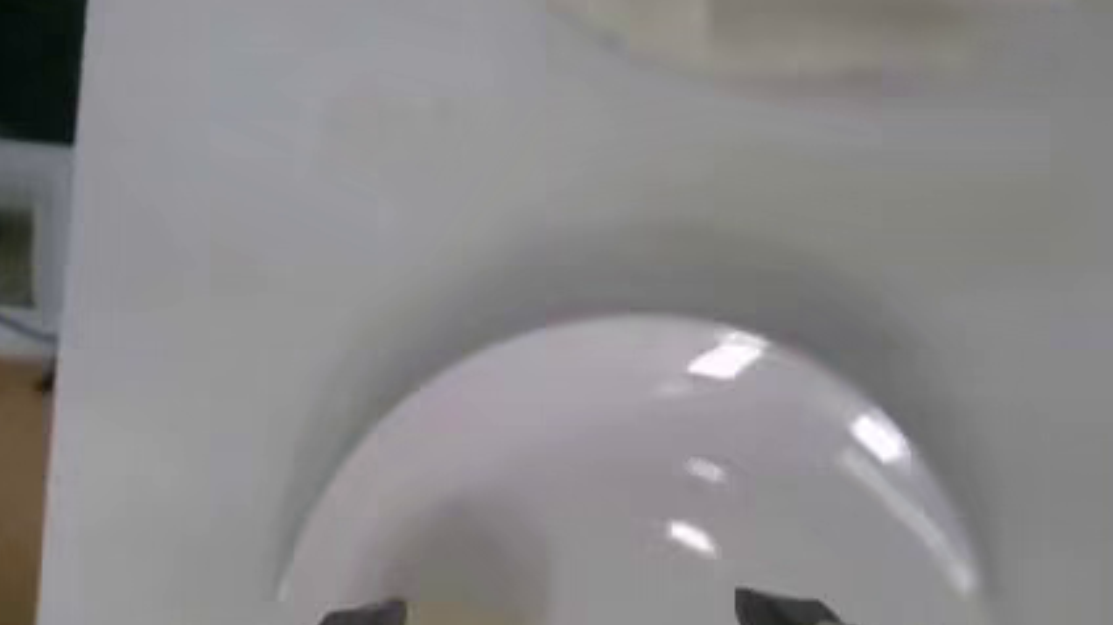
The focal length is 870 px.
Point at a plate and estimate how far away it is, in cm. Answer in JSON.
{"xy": [626, 508], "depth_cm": 39.1}
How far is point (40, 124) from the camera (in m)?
0.838
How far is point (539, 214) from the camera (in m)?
0.394
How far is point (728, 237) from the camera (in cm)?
39.9
